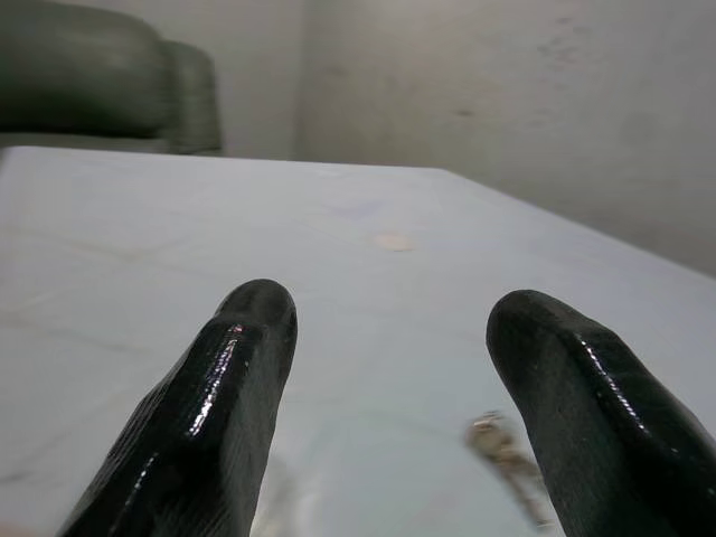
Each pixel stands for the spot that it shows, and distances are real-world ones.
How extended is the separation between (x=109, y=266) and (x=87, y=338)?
0.106 meters

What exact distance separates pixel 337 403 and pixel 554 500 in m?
0.195

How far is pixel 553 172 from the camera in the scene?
2.975ft

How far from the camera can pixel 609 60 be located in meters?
0.832

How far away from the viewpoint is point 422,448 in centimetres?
23.9

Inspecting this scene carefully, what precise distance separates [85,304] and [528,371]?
0.324 meters

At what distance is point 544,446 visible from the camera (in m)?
0.080

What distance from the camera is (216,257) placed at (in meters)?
0.418

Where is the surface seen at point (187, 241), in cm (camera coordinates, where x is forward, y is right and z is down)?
(44.3, -16.7, -2.4)

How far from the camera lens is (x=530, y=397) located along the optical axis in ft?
0.280

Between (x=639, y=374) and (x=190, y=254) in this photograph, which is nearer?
(x=639, y=374)

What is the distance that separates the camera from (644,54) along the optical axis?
815mm

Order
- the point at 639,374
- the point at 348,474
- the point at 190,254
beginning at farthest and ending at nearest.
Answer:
1. the point at 190,254
2. the point at 348,474
3. the point at 639,374

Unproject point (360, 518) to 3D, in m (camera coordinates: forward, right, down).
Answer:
(0.198, 0.001, 0.111)

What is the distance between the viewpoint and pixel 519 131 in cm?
95.4

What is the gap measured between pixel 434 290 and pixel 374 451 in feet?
0.673

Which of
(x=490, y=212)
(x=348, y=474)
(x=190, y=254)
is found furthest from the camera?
(x=490, y=212)

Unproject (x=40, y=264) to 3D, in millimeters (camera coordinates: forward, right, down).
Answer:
(361, -253, -1)

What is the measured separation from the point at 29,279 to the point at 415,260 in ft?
1.095

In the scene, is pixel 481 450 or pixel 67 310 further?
pixel 67 310

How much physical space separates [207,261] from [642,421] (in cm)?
39.1

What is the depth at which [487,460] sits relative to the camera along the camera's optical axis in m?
0.236

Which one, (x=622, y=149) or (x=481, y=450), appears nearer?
(x=481, y=450)
